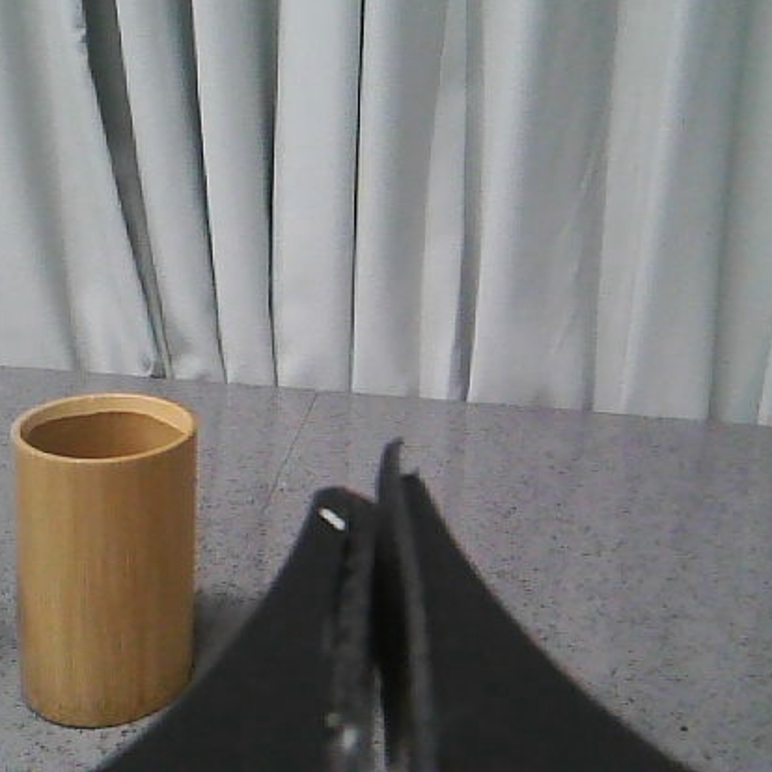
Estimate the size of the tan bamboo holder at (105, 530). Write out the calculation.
Physical size ≈ 15.0 cm
Edges: (103, 394), (103, 724)
Apparent size = 724 - 394 = 330 px
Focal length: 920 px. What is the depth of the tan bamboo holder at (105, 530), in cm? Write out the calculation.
Depth = focal length * physical size / apparent size = 920 * 15.0 / 330 = 41.8 cm
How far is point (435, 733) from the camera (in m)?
0.065
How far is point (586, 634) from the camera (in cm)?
50.1
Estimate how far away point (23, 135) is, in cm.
83.2
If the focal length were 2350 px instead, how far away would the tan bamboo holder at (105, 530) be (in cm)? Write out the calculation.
Depth = focal length * physical size / apparent size = 2350 * 15.0 / 330 = 106.8 cm
